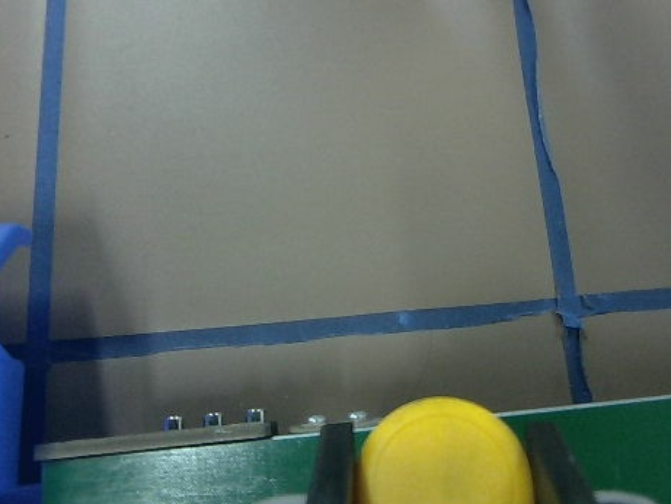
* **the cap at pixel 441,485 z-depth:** 14 centimeters
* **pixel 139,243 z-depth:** 33 centimeters
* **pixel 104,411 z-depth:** 31 centimeters
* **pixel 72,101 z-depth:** 35 centimeters
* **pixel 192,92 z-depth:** 35 centimeters
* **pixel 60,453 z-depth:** 24 centimeters
